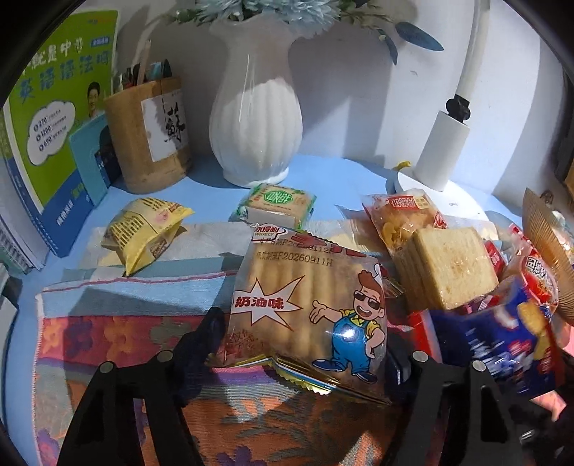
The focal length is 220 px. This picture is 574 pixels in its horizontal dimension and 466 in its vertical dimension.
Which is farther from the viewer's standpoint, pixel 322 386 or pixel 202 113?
pixel 202 113

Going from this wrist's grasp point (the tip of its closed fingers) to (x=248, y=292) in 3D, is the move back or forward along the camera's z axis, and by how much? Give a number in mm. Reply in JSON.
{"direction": "back", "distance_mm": 32}

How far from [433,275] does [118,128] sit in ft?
0.961

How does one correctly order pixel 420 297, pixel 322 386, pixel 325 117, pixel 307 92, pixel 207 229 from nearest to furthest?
pixel 322 386
pixel 420 297
pixel 207 229
pixel 307 92
pixel 325 117

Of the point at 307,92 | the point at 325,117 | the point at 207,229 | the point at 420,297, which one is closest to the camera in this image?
the point at 420,297

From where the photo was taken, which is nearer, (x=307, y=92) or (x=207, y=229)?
(x=207, y=229)

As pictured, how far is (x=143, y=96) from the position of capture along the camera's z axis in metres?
0.133

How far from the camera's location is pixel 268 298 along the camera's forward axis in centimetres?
9.5

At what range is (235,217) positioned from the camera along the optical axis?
0.193m

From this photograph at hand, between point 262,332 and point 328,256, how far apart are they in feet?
0.149

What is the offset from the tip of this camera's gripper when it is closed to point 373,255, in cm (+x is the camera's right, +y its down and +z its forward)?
(6.9, -3.2, 3.8)

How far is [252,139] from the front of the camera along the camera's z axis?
17.1 centimetres

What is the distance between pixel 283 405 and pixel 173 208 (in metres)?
0.148

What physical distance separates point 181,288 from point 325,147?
0.855ft

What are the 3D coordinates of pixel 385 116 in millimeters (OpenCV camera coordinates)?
(134, -187, 240)

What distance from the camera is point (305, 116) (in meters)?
0.247

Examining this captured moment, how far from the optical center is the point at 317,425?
0.085 metres

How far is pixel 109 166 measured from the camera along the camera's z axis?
0.694ft

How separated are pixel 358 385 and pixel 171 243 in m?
0.164

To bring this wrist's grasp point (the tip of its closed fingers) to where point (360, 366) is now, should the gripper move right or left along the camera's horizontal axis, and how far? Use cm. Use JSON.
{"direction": "right", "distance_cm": 2.8}

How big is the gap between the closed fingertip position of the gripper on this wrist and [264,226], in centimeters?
5.2

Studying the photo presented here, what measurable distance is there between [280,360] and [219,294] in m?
0.061

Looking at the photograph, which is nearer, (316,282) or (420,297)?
(316,282)

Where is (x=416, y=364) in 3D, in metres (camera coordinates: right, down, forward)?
(0.047, 0.041, 0.064)

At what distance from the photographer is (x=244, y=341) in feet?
0.272

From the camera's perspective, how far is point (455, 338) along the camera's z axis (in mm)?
85

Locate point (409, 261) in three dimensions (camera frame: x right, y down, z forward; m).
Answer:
(0.079, 0.006, 0.130)
